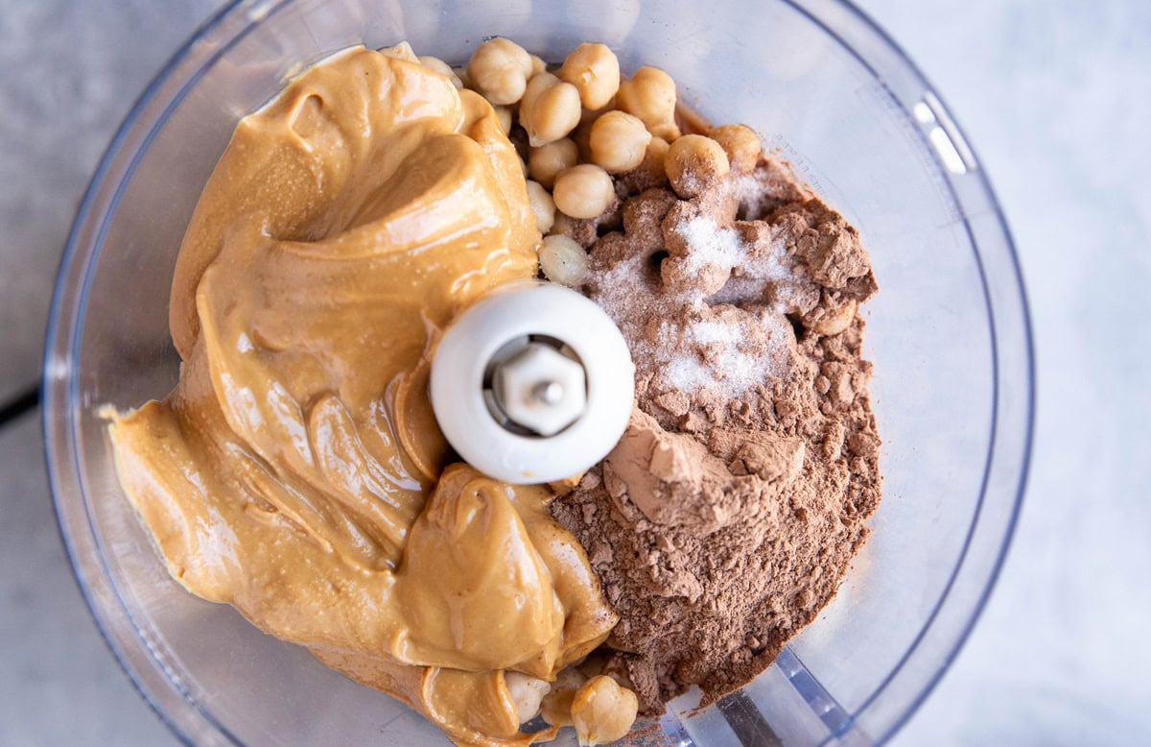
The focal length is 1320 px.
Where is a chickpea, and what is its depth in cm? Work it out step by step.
Position in the image: (548, 108)
Endpoints: (541, 144), (554, 76)
Size in the image = √((554 - 541)² + (144 - 76)²) = 69 px
Real size ≈ 1.2 cm
Depth = focal length × real size / size in the image = 1320 × 1.2 / 69 = 23.0 cm
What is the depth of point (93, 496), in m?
0.231
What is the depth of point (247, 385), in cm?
21.4
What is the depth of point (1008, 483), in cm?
23.7
